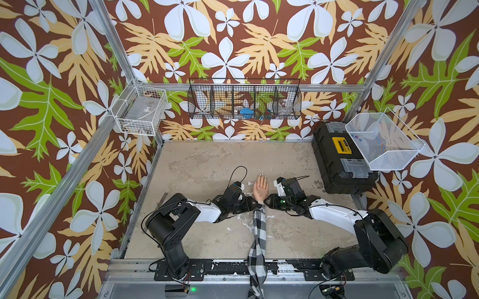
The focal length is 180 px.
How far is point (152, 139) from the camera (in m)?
1.195
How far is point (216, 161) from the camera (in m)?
1.132
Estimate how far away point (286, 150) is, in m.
1.196
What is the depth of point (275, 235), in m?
0.855
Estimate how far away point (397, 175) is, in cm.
77.6
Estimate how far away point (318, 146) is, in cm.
106.4
